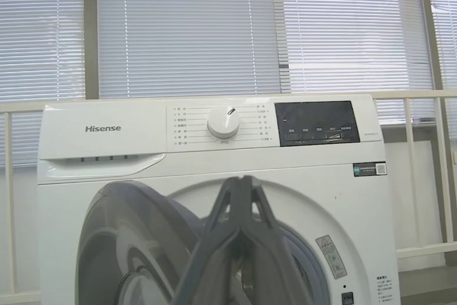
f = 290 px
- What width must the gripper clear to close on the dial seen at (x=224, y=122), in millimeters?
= 54
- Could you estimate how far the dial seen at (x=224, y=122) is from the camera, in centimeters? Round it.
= 48
